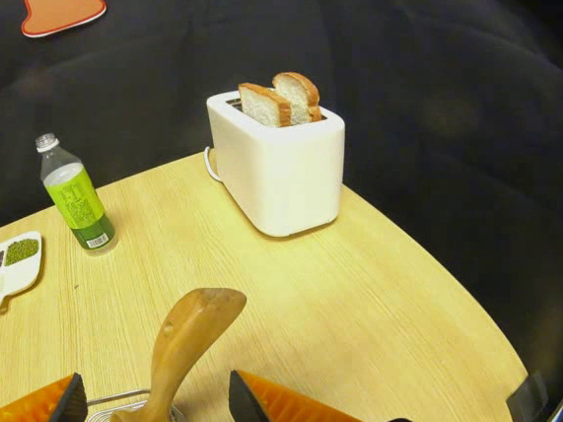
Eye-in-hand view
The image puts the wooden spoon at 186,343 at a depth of 125 mm.
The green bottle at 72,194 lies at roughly 330 mm from the camera.
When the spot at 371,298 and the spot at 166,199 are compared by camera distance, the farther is the spot at 166,199.
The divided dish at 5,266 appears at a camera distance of 352 mm.
